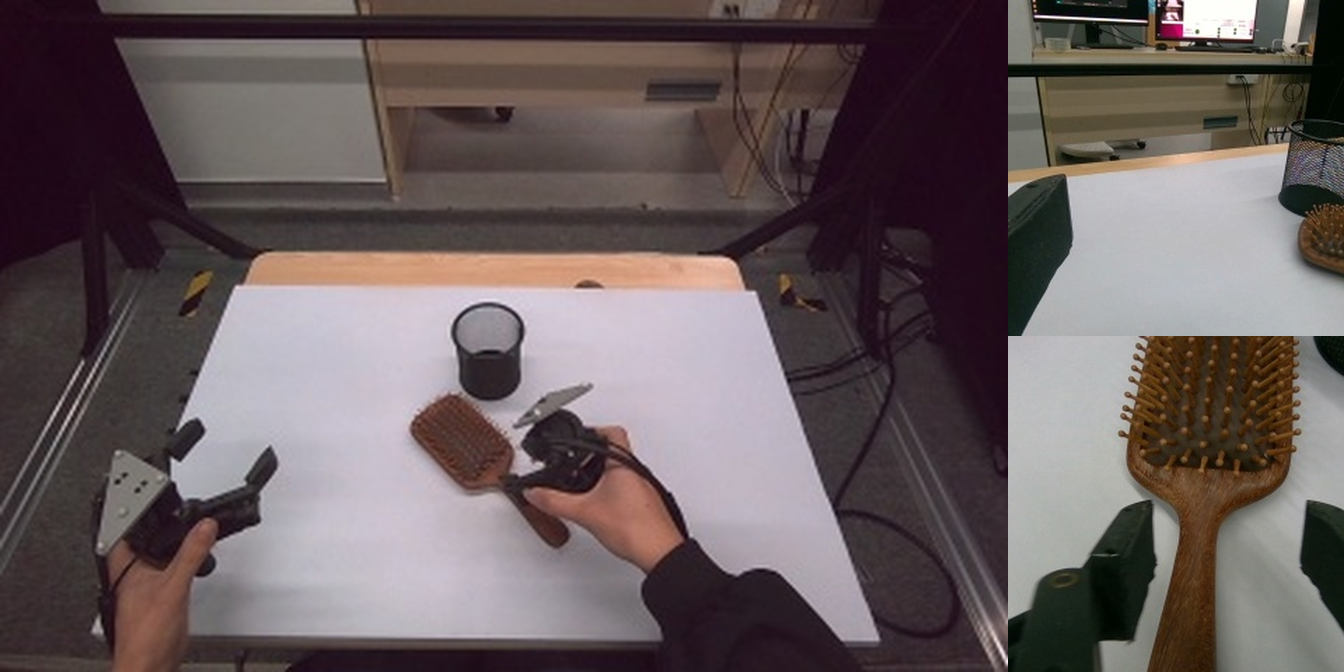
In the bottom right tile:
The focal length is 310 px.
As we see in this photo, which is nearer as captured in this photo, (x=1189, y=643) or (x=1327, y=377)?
(x=1189, y=643)

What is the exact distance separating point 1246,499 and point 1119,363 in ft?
0.403

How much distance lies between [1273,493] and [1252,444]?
0.030 meters

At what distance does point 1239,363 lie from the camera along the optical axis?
0.504ft

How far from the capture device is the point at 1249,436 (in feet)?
0.465

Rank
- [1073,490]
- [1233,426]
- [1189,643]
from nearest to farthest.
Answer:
[1189,643], [1233,426], [1073,490]

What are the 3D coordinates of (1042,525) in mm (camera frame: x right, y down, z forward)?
(-70, 11, 166)

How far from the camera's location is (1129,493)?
0.541 feet

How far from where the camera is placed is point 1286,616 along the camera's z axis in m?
0.135

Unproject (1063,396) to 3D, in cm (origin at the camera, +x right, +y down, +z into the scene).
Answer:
(-6.8, -6.5, 19.1)

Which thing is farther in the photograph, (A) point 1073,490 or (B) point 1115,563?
(A) point 1073,490

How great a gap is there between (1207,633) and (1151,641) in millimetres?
31

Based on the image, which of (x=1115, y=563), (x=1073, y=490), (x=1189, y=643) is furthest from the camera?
(x=1073, y=490)

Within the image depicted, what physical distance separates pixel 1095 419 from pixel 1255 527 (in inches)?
4.37

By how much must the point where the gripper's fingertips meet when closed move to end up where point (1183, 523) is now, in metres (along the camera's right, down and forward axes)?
(-0.015, 0.002, 0.029)

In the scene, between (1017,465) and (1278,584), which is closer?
(1278,584)

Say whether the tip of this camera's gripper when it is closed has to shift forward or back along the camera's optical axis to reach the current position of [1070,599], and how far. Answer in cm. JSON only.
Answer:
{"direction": "back", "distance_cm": 5.1}

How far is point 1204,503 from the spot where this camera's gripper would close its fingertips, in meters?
0.031

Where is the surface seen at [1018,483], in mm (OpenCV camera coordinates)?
(-86, -11, 176)

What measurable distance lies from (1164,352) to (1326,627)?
15.0 centimetres

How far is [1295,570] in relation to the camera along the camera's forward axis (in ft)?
0.463

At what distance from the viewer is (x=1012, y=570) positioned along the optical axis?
160mm

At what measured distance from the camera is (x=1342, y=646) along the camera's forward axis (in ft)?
0.421

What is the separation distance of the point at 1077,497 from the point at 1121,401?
0.209ft

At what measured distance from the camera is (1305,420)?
165mm

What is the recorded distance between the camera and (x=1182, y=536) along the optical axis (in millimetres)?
138

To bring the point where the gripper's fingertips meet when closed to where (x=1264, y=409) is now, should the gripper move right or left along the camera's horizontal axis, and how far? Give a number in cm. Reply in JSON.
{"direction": "right", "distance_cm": 2.2}
